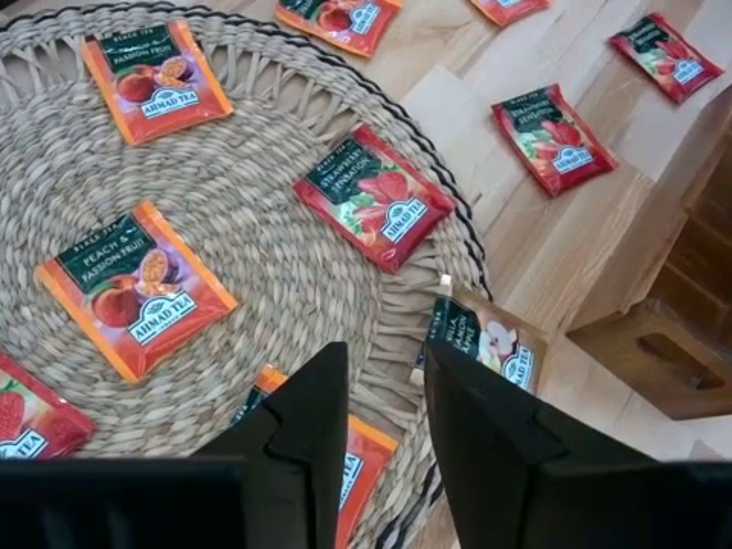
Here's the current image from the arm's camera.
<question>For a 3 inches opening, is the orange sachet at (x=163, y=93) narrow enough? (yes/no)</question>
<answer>Yes</answer>
